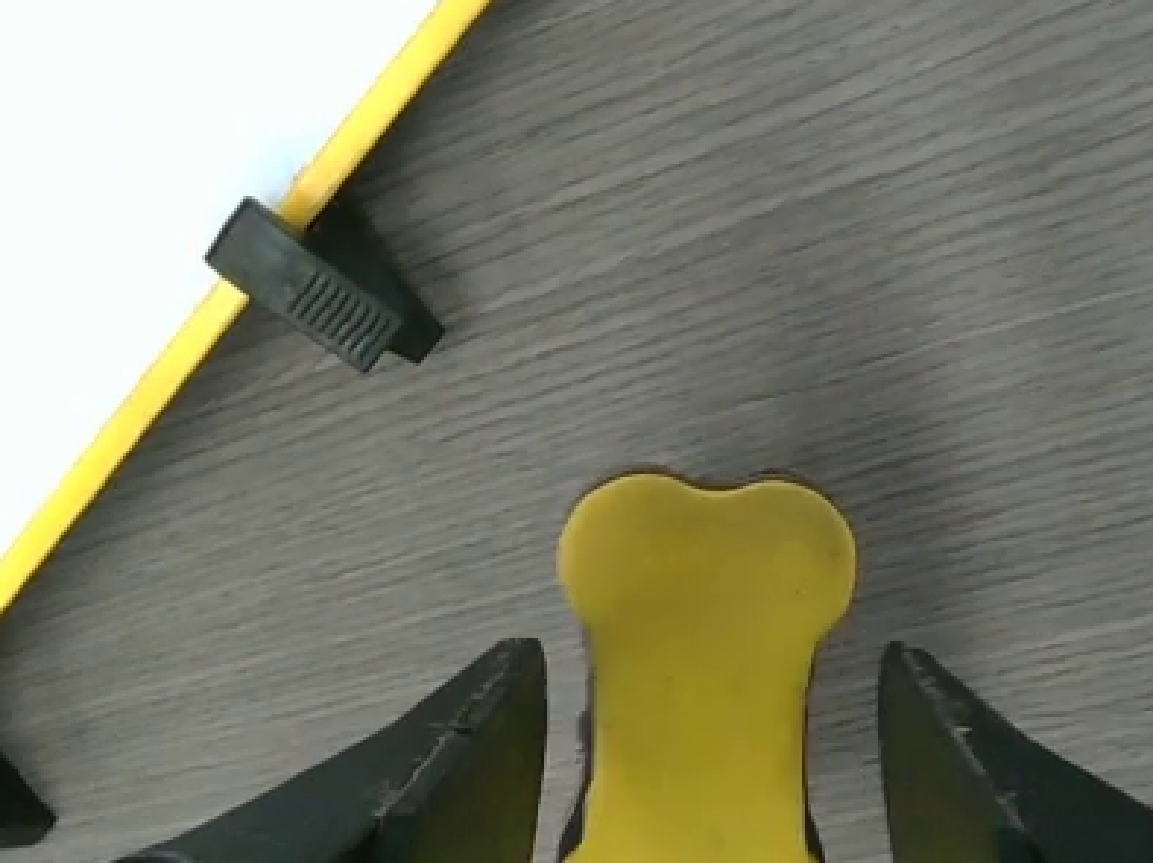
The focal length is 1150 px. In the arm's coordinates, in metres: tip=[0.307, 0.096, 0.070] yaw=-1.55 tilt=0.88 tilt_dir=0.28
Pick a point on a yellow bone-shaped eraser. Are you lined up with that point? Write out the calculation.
Yellow bone-shaped eraser: pixel (703, 592)
Where the gripper would land if lowered vertically: (708, 672)
Gap right in the image ≈ 0.003 m
Gap up in the image ≈ 0.011 m
Image right, in the arm's axes = (cos(yaw), sin(yaw)) = (cos(-1.55), sin(-1.55)) = (0.021, -1.000)
Image up, in the arm's axes = (-sin(yaw), cos(yaw)) = (1.000, 0.021)
Move = gap right * image right + gap up * image up = 0.003 * (0.021, -1.000) + 0.011 * (1.000, 0.021) = (0.011, -0.003) m
New position = tip + move = (0.307, 0.096) + (0.011, -0.003) = (0.318, 0.093) m
Distance to move = sqrt(0.011^2 + (-0.003)^2) = 0.011 m
Lined up (within 0.02 m)? 0.011 < 0.02, so yes
